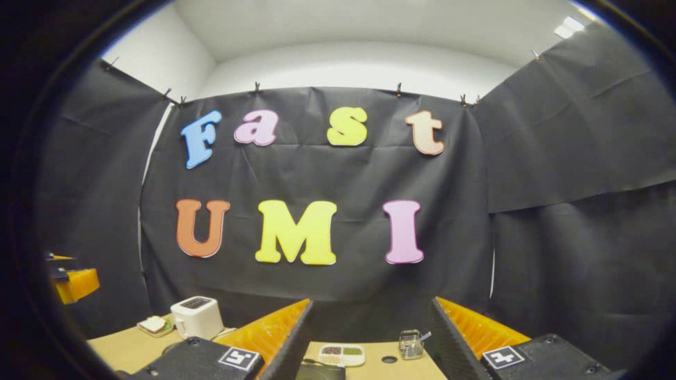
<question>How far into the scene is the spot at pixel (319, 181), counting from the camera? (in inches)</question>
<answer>around 41.3 inches</answer>
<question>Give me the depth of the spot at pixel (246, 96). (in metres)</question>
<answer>around 1.226 metres</answer>
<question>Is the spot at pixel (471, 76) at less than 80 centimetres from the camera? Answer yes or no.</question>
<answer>no</answer>
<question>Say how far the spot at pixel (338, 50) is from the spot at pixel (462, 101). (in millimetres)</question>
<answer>around 1104 millimetres</answer>
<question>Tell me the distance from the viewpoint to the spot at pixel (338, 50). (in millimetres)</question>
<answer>around 1520 millimetres</answer>
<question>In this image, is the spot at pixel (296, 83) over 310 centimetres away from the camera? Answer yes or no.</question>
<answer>no</answer>
